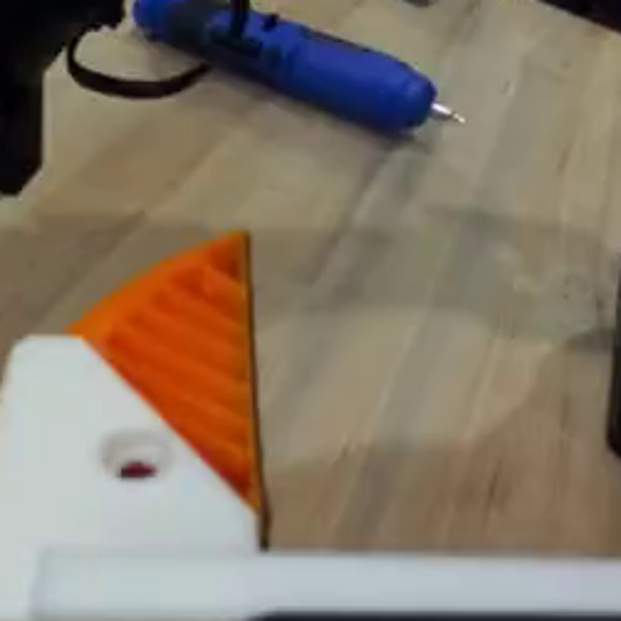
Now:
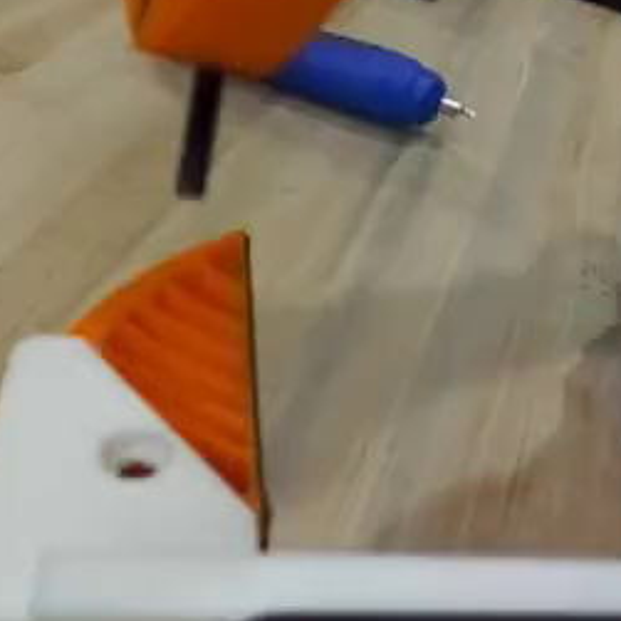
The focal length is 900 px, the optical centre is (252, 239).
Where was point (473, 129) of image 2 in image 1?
[462, 136]
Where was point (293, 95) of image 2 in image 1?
[283, 93]
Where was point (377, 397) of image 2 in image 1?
[360, 397]
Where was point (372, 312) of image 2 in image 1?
[357, 313]
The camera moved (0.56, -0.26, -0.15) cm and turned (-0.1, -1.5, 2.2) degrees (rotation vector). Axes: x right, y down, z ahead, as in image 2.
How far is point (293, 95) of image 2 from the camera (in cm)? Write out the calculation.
In image 1: (283, 93)
Lens distortion: small
With the camera's turn undone = (283, 93) rotated by (0.1, 1.5, -2.2) degrees = (301, 90)
Parallax in x = 301 - 293 = 8 px, too small to triangulate
Depth by eye ~ 59.7 cm
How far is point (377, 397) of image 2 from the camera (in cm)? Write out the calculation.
In image 1: (360, 397)
Lens distortion: small
With the camera's turn undone = (360, 397) rotated by (0.1, 1.5, -2.2) degrees = (390, 391)
Parallax in x = 390 - 377 = 13 px
Pixels from centre = 390 - 252 = 138 px
Depth = (focal length * move right - pixels from centre * move ahead) / parallax = (900 * 0.56 - 138 * (-0.15)) / 13 = (504 - (-20.7)) / 13 = 524.7 / 13 = 40.4 cm
